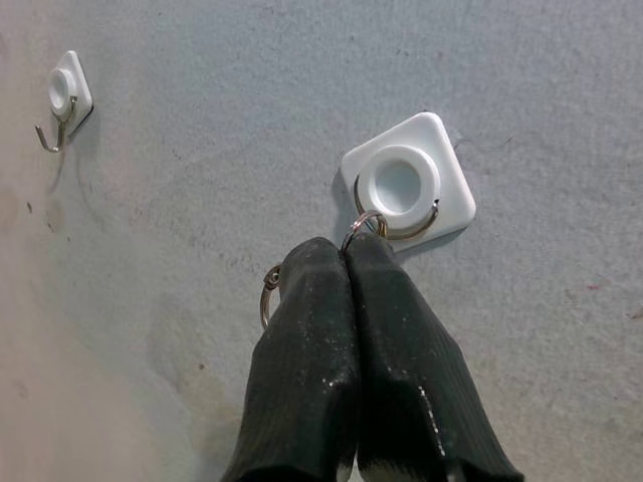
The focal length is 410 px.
estimated depth of the white hook at (407, 183) (millimetres) = 130
point (141, 269) camera distance (millimetres) = 233
point-to-point distance the white hook at (407, 183)–point (47, 122) (millimetres) = 266
point (226, 26) to point (377, 362) depth separation (millimetres) = 115
deeper of point (286, 179) and point (110, 64) = point (110, 64)
point (47, 122) vs point (327, 300) farther = point (47, 122)
measured distance point (327, 300) to point (377, 362) (millimetres) = 13
point (110, 64)–point (141, 269) distance (millimetres) = 116
